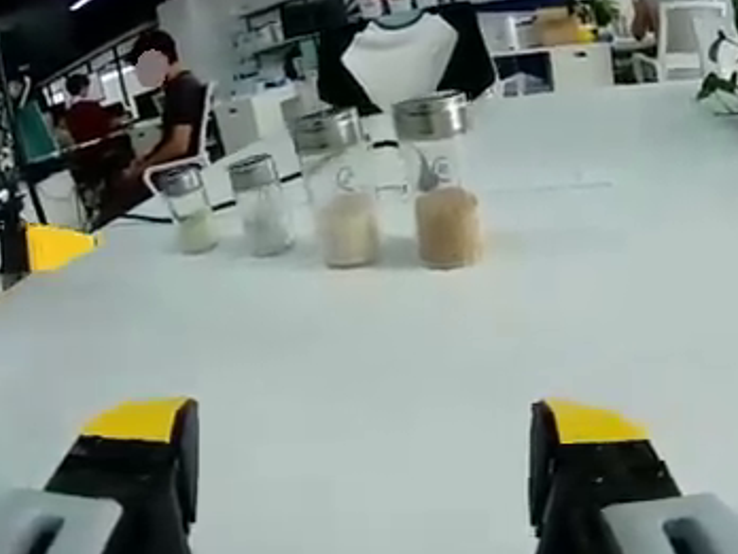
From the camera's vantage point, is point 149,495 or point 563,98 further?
point 563,98

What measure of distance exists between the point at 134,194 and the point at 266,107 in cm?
189.4

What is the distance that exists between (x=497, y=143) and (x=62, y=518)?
0.662m

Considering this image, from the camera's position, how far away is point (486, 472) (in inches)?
6.93

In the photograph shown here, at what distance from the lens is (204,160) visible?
1870mm

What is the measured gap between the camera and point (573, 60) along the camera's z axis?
2.276 meters

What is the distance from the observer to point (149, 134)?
11.595 feet

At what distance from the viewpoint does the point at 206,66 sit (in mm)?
5341

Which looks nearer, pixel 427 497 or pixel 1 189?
pixel 427 497

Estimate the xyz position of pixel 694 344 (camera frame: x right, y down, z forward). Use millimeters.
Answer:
(176, 45, 196)

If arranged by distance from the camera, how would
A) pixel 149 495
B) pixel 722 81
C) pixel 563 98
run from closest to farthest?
pixel 149 495 < pixel 722 81 < pixel 563 98

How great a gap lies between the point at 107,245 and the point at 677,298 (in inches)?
26.67

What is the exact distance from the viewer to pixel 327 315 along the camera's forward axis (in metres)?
0.317

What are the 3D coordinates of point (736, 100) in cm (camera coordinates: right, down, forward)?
(65.0, -27.1, 53.7)

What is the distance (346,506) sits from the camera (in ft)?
0.579

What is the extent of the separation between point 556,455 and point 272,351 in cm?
23.0

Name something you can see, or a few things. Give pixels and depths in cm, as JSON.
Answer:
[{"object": "short bottle", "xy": [185, 206], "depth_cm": 44.8}]

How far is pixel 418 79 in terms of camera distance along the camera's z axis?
42.72 inches
